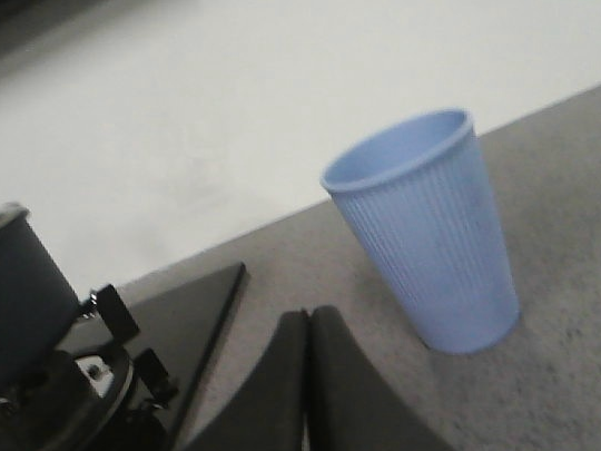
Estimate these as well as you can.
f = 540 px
Looking at pixel (417, 366) and the pale blue ribbed cup at (429, 242), the one further back is pixel (417, 366).
Of pixel (574, 159) and pixel (441, 227), the camera is farther from pixel (574, 159).
distance from pixel (581, 424) to the pale blue ribbed cup at (429, 242) is roughly four inches
